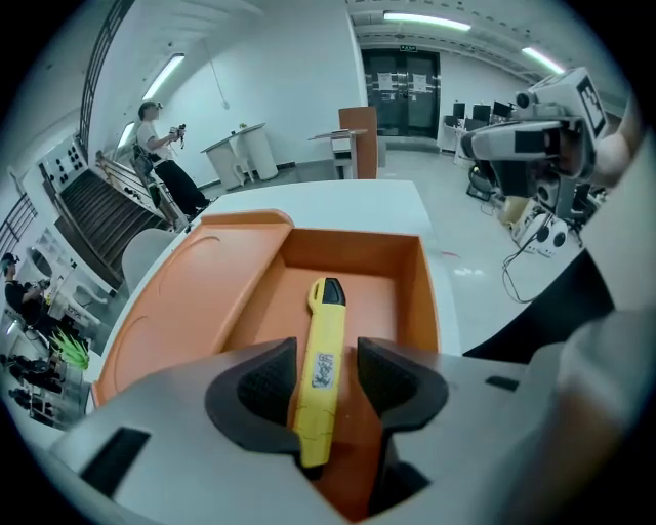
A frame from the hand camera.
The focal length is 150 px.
How far is the point at 239,328 from where the picture was taken? Tell me briefly.
=> Roughly 10.7 centimetres from the viewpoint.
Estimate how far from the lens the knife @ 327,313 is. Tell me briefly.
=> Estimated at 12.4 centimetres.
I wonder if the point at 387,201 is further away from the camera than the point at 201,168. True or false?
=> False
Looking at this photo, what's the depth of the point at 417,170? Tell me briefly.
=> Around 235.0 centimetres.
Find the depth of the point at 291,210. Tell me briefly.
=> Roughly 30.2 centimetres from the viewpoint.
